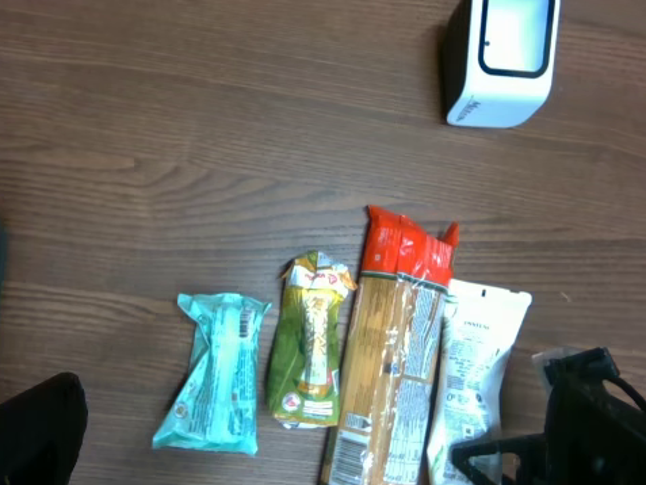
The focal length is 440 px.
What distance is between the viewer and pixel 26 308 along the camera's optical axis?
35.6cm

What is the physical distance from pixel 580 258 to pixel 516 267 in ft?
0.251

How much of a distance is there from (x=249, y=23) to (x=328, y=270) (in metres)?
0.270

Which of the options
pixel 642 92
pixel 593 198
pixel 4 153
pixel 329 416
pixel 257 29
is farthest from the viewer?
pixel 642 92

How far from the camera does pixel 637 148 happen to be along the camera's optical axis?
0.512m

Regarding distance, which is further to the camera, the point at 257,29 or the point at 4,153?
the point at 257,29

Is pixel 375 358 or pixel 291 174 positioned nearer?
pixel 375 358

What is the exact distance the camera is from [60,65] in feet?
1.308

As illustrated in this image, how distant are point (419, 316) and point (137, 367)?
24.2 centimetres

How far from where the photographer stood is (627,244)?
0.484 meters

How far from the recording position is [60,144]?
38.5cm

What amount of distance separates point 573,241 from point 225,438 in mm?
397

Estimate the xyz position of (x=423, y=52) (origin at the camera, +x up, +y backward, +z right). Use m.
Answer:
(0.206, -0.478, 0.108)

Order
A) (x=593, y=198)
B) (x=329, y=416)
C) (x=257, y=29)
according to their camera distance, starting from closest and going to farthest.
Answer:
(x=329, y=416), (x=257, y=29), (x=593, y=198)

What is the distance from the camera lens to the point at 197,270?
0.389 metres

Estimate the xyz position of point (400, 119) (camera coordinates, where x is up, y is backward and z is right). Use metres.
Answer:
(0.127, -0.458, 0.079)

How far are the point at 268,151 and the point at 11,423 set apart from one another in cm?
37.2

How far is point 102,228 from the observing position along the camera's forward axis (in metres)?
0.379

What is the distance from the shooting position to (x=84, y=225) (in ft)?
1.236

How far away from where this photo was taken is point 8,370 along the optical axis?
34.5cm

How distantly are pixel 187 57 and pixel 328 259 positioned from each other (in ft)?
0.798

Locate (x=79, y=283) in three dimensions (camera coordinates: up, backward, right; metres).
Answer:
(-0.035, -0.367, -0.208)
